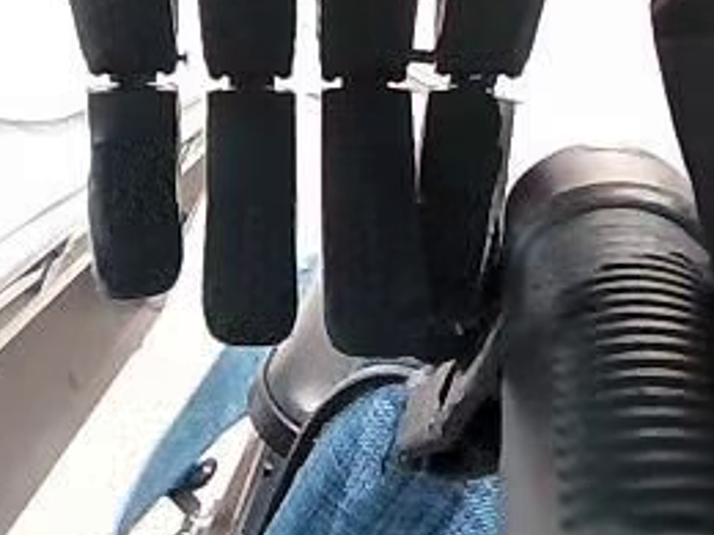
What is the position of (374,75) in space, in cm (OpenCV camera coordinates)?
(0.2, -2.6, 10.9)

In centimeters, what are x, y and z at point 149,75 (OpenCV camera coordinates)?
(-2.9, -2.7, 11.4)

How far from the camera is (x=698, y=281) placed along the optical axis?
0.081m

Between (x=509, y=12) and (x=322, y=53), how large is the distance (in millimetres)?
25

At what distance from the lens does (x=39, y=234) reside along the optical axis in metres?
0.505

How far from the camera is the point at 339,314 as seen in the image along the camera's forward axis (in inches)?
4.52

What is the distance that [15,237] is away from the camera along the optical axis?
0.488 meters

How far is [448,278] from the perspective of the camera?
114 mm

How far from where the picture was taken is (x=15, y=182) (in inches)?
20.51

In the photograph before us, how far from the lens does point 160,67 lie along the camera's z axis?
113 millimetres

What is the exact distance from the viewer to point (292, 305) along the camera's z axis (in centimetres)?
12.1

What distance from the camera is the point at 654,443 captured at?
0.063 m

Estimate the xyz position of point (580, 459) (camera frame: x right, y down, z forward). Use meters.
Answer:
(0.016, 0.014, 0.063)
